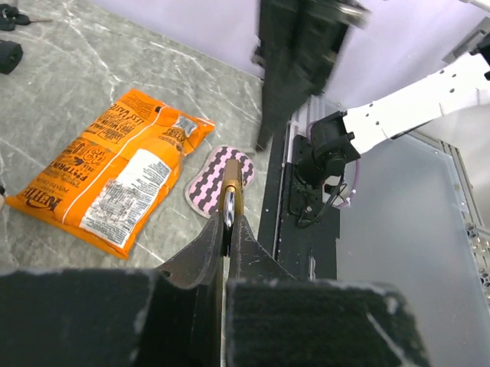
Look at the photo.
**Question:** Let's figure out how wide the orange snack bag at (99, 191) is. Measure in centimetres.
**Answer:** 15.7 centimetres.

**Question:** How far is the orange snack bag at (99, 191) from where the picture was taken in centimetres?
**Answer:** 41.1 centimetres.

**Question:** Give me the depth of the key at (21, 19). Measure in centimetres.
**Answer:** 53.5 centimetres.

